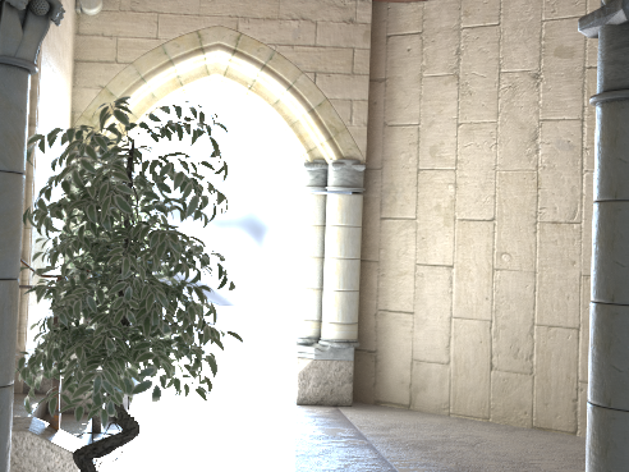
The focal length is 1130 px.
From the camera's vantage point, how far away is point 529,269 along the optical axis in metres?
7.64

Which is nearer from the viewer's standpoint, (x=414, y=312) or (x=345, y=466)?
(x=345, y=466)

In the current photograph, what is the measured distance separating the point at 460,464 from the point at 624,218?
386 cm

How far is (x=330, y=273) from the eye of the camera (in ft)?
26.8

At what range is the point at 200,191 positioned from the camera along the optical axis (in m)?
3.93

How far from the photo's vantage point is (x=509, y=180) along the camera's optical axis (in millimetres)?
7751

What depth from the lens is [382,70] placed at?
8.40 meters

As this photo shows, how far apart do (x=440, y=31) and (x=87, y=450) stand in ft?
16.9

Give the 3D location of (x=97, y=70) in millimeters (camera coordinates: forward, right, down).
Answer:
(7955, -1544, -1175)

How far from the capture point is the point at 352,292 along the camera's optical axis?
26.8 ft

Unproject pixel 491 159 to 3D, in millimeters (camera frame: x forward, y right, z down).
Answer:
(7835, 1209, -528)

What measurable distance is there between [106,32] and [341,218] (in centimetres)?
214

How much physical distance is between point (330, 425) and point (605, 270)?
4.86 m

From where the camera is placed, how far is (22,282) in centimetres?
590

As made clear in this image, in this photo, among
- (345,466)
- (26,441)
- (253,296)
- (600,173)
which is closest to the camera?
(600,173)

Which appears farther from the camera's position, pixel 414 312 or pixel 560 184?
pixel 414 312

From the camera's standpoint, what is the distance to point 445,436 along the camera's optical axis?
23.3ft

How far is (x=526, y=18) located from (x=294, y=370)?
9.74ft

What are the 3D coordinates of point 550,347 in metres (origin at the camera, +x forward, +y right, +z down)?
(7.54, 1.53, 0.72)

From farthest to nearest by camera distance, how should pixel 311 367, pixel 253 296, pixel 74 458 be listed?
pixel 253 296 > pixel 311 367 > pixel 74 458

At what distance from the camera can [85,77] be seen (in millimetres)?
7944

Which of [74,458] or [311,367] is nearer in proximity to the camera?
[74,458]

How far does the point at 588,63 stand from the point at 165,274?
14.4ft
